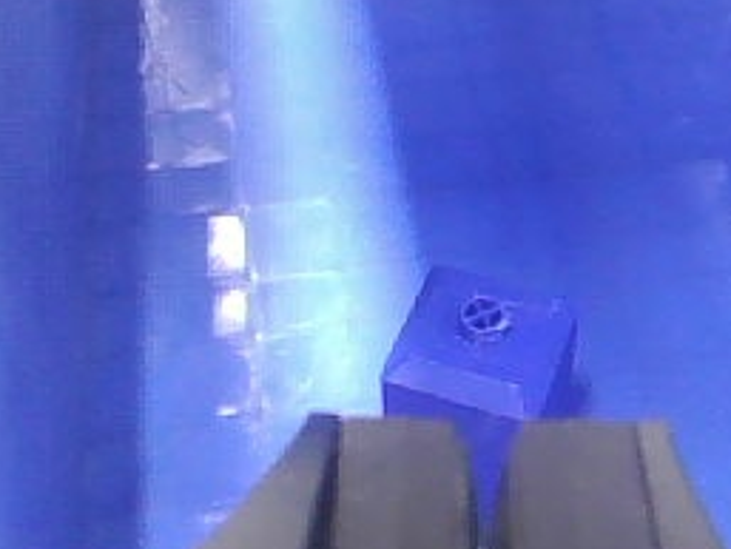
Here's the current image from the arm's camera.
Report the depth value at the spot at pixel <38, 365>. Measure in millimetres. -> 403 millimetres from the camera.
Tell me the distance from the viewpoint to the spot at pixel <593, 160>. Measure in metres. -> It's about 0.536 metres away.
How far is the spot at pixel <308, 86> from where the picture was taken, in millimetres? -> It's about 573 millimetres away.
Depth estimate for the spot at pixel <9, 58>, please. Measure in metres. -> 0.418 metres or so.
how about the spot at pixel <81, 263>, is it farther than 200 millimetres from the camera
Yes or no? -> yes
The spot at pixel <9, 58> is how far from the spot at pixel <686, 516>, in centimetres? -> Straight line: 35.0 centimetres.
